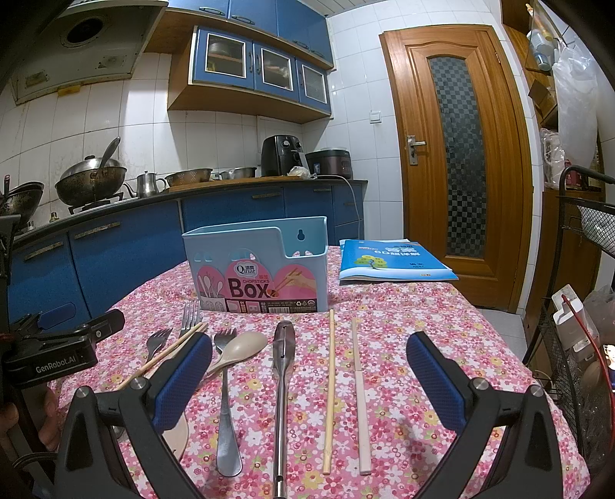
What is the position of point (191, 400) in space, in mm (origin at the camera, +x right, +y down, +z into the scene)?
(-92, 106, 149)

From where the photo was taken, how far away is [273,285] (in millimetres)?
278

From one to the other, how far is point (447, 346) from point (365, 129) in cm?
161.0

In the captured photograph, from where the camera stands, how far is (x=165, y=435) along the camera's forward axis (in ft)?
0.363

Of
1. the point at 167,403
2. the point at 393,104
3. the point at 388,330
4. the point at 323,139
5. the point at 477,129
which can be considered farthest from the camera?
the point at 323,139

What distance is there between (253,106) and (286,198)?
2.399ft

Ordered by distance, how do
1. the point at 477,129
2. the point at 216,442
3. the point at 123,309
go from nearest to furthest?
the point at 216,442 < the point at 123,309 < the point at 477,129

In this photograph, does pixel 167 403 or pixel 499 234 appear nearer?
pixel 167 403

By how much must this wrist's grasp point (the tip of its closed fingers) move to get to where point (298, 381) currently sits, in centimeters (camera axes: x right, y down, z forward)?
(-0.8, 5.5, 4.4)

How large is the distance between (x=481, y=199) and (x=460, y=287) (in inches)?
21.95

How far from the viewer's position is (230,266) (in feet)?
0.904

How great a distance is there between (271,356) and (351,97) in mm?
1773

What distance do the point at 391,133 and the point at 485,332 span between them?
1.504m

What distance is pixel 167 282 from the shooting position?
405mm

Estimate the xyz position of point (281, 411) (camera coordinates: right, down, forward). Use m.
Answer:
(-0.018, 0.101, 0.142)

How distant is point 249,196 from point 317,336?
0.750 m

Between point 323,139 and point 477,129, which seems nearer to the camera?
point 477,129

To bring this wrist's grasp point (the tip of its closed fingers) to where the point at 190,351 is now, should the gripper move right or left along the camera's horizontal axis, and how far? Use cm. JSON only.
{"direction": "left", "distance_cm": 5.1}

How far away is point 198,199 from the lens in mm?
697

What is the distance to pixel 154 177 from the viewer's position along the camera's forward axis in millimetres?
880

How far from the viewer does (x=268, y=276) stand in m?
0.274

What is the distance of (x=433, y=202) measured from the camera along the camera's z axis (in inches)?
47.24

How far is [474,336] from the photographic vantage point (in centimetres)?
18.6

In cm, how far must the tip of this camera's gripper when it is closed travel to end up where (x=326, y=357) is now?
8.5

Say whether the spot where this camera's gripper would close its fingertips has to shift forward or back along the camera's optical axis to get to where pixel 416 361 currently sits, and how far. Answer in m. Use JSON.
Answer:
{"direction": "back", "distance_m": 0.034}

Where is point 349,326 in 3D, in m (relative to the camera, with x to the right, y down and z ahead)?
(0.044, 0.064, 0.245)

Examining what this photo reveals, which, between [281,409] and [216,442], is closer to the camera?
[216,442]
